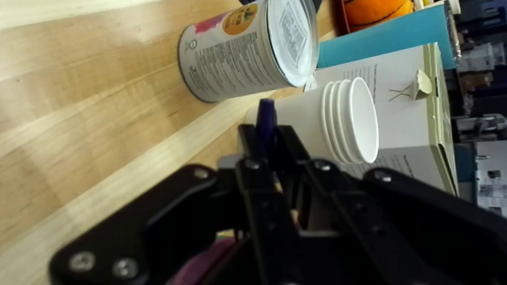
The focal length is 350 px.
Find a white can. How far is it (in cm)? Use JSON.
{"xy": [248, 51], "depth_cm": 25.8}
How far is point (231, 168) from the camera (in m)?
0.132
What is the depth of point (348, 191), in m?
0.105
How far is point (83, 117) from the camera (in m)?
0.227
